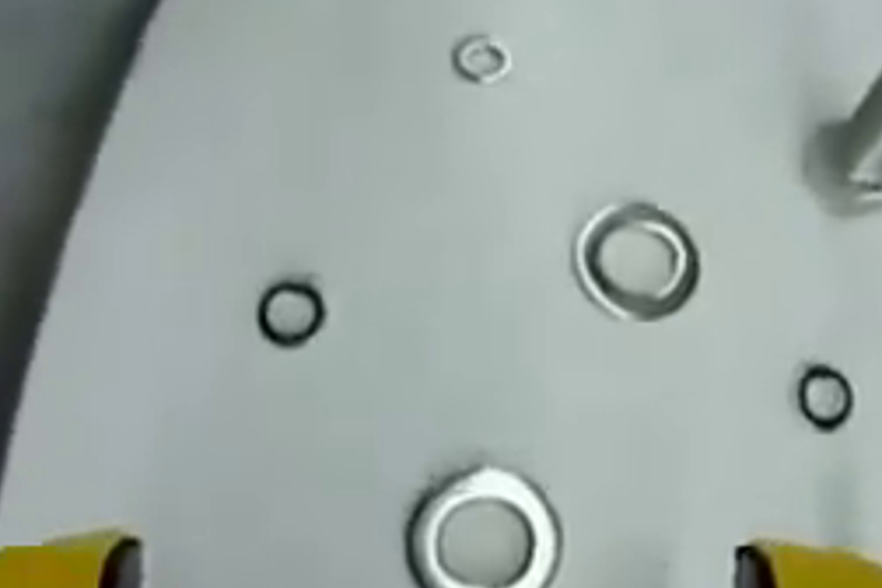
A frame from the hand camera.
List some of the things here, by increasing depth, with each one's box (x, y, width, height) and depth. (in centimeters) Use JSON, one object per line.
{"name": "metal flat washer", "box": [574, 203, 126, 119], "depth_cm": 18.9}
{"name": "metal flat washer", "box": [452, 35, 59, 49], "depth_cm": 22.8}

